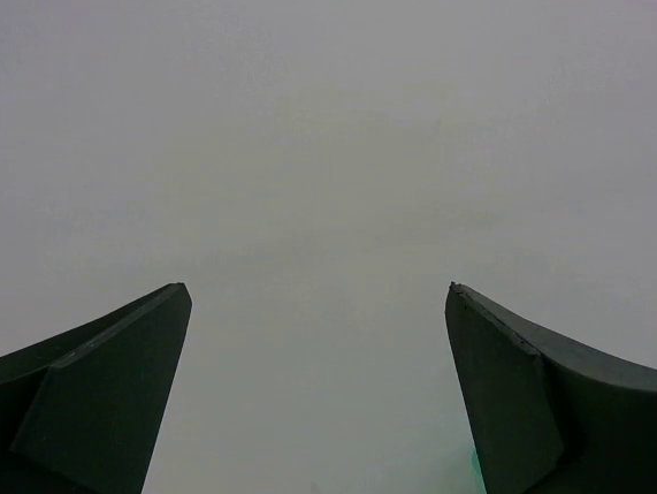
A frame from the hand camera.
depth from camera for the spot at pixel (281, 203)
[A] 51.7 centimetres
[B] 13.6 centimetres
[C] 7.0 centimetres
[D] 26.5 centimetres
A

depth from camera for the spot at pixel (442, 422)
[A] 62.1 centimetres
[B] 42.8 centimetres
A

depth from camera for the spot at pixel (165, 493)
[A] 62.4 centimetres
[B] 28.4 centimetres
A

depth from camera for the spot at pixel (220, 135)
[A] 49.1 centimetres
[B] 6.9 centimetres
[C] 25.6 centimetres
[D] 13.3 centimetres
A

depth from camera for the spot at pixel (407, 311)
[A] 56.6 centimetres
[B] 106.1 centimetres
A

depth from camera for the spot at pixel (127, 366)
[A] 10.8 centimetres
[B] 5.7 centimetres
A

